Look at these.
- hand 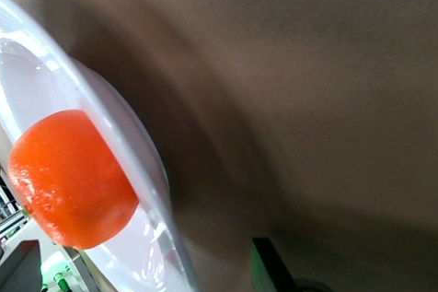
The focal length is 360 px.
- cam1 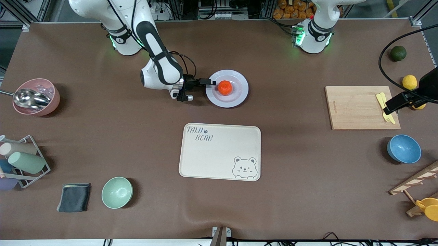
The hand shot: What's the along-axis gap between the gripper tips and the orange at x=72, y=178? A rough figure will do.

About 7 millimetres.

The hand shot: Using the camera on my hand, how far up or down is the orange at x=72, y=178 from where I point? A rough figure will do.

Up 29 millimetres.

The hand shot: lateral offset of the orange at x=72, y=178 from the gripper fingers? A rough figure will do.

Left 35 millimetres.

